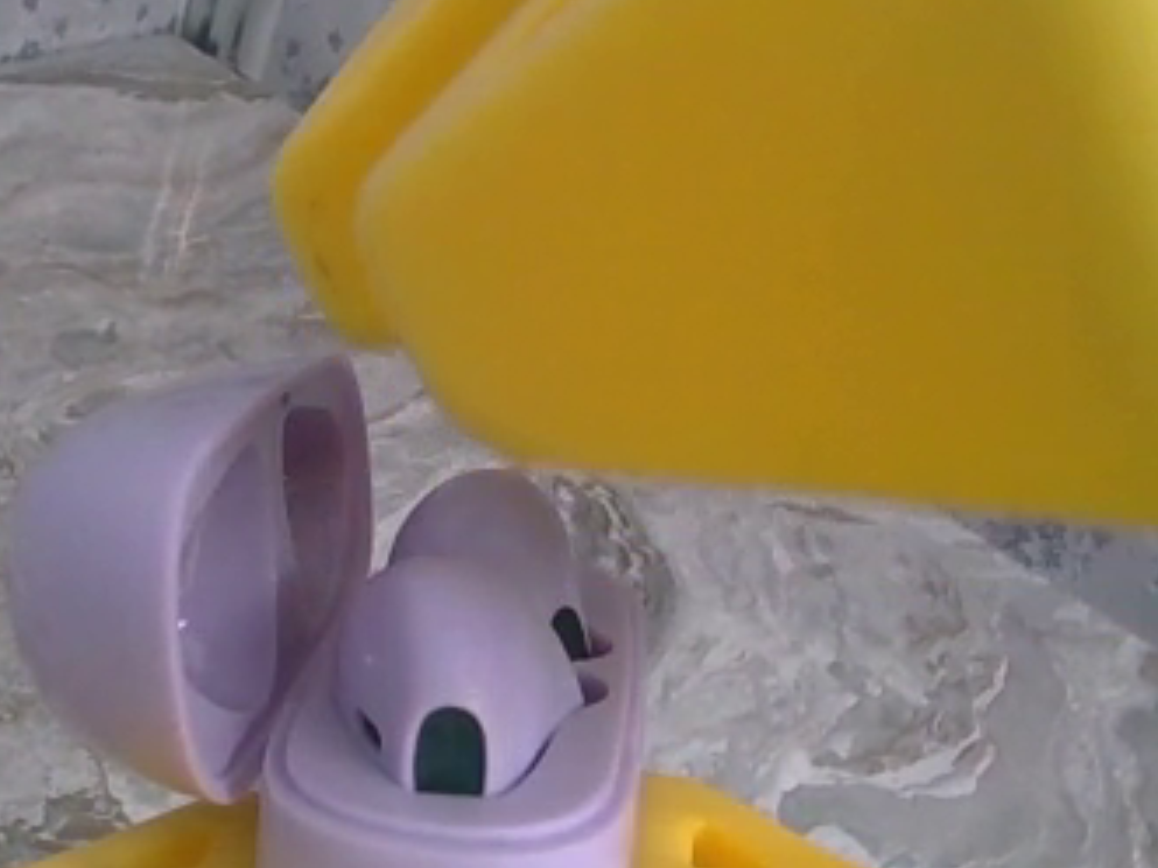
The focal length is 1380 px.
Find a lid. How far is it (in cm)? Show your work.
Pixel: (190, 540)
Edges: (85, 735), (280, 364)
Span in pixels = sqrt((280 - 85)^2 + (735 - 364)^2) = 419 px
Actual span: about 2.4 cm
Distance = focal length * actual span / span in pixels = 1380 * 2.4 / 419 = 7.9 cm
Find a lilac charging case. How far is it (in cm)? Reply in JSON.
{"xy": [211, 628], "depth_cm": 7.6}
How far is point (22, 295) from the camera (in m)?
0.532
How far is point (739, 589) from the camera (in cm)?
51.7
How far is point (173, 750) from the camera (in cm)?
7.0
